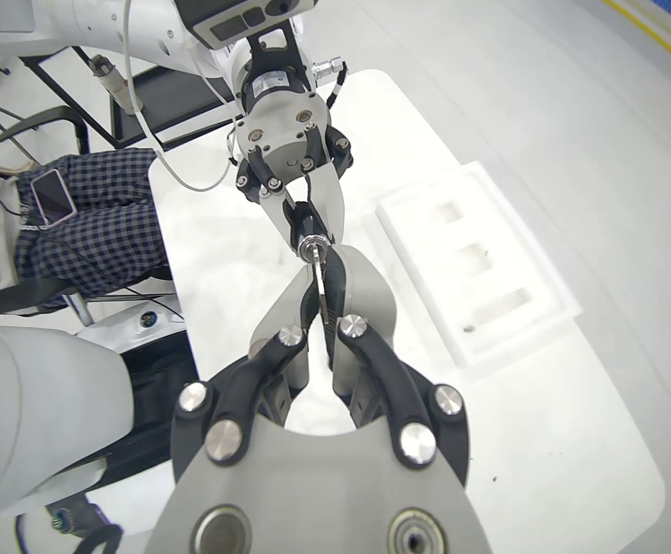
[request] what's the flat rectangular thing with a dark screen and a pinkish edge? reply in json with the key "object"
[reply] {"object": "smartphone"}
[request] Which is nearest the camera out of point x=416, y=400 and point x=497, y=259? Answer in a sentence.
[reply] The nearer one is point x=416, y=400.
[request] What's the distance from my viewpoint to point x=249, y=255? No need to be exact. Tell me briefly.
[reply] Around 0.48 m.
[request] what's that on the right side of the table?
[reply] it's a white tray or block with a few recessed slots in it.
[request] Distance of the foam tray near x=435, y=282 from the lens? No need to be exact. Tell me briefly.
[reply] Roughly 0.42 m from the viewpoint.
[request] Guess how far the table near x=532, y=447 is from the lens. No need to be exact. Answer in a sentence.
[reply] The table near x=532, y=447 sits about 0.38 m away.
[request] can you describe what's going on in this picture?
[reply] two robot grippers meet over a white table, holding what looks like a small metal part between them. someone in checkered clothing is sitting off to the left, and the floor around the table is light grey.
